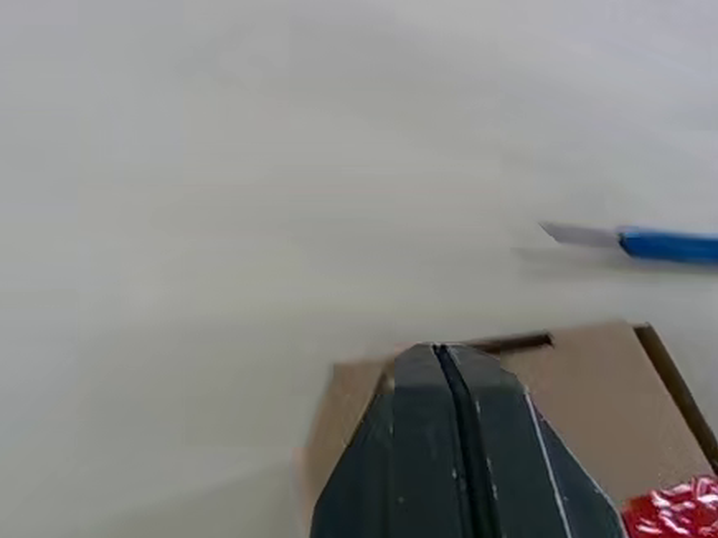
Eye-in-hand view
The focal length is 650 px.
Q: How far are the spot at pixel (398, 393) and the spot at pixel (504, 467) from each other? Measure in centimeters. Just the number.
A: 1.6
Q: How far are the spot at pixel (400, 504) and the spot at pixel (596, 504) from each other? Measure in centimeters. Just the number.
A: 2.0
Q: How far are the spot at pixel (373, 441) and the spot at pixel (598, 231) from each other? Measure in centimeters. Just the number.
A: 26.0
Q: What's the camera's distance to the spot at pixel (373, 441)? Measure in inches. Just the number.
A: 2.7
